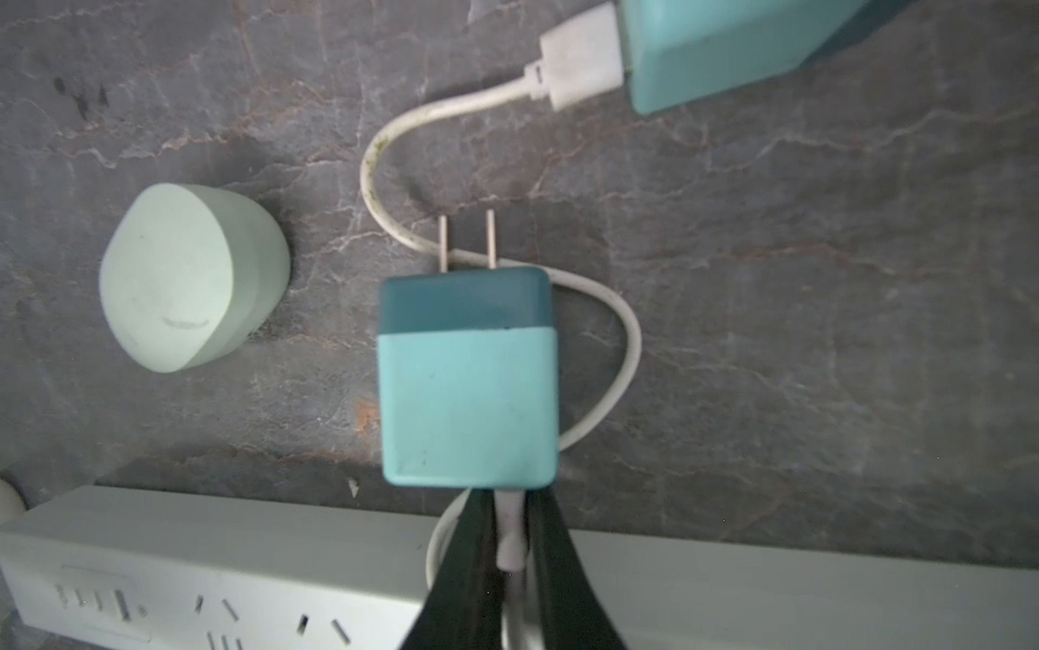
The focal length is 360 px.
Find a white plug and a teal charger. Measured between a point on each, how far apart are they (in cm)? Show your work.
White plug: at (579, 71), depth ≈ 9.2 cm
Teal charger: at (467, 330), depth ≈ 8.7 cm
Offset in the image plane ≈ 6.7 cm
Depth offset = 9.2 - 8.7 = 0.5 cm
Total distance = sqrt(offset in the image plane^2 + depth offset^2) = sqrt(6.7^2 + 0.5^2) = 6.7 cm
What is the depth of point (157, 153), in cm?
14.2
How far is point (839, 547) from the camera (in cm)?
9.9
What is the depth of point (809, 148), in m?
0.095
